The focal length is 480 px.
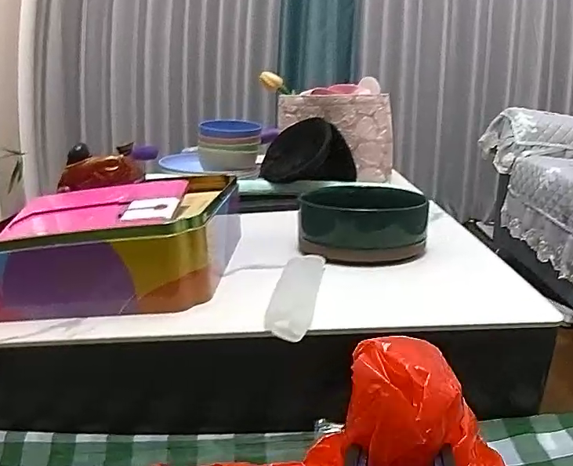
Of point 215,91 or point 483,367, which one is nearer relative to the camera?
point 483,367

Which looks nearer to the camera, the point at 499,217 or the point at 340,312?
the point at 340,312

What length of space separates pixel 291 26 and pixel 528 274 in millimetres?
1432

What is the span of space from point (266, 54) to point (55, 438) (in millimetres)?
1961

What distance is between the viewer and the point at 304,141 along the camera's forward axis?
78.3 cm

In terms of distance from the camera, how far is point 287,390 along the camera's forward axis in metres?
0.365

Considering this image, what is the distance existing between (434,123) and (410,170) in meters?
0.254

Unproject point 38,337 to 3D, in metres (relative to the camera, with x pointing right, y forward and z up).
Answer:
(-0.214, 0.366, -0.074)

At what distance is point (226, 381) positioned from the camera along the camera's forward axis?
0.364 metres

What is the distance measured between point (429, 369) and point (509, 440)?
1.044 feet

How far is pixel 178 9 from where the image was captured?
2.030m

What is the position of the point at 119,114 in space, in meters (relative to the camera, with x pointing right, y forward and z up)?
(-0.801, 2.151, 0.576)

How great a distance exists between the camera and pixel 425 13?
201.6 cm

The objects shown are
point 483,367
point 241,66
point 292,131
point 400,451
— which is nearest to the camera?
point 400,451

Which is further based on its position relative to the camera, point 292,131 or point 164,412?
point 292,131

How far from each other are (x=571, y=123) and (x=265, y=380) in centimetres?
174.9

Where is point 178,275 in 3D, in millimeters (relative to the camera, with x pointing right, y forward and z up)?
(-89, 387, -32)

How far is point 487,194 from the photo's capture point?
2221mm

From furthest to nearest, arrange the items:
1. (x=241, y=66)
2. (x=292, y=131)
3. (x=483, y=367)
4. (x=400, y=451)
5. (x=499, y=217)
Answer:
(x=241, y=66)
(x=499, y=217)
(x=292, y=131)
(x=483, y=367)
(x=400, y=451)

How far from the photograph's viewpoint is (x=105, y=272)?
1.257ft

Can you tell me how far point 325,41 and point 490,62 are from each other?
2.542 feet

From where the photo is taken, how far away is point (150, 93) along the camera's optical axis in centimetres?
213.2

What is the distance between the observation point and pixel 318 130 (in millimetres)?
778
